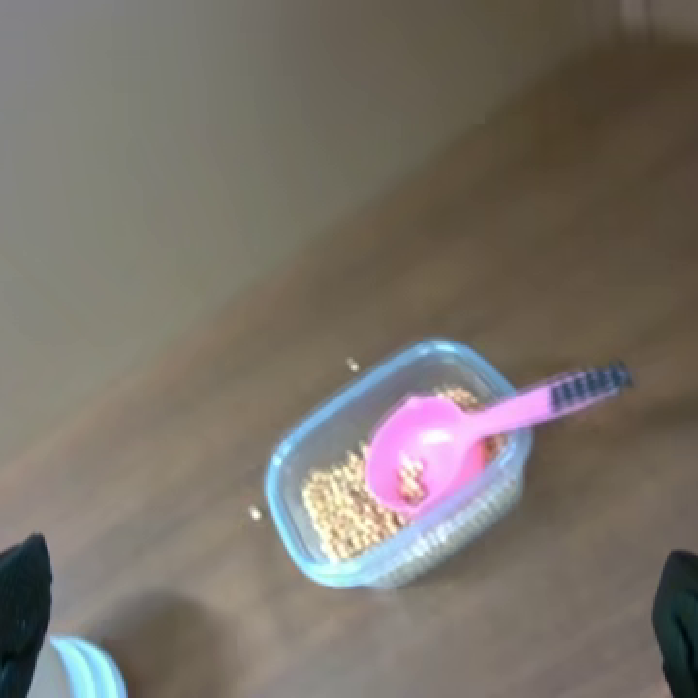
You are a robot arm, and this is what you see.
The pink scoop located at column 427, row 437 lies roughly 31.4 centimetres from the fingertips.
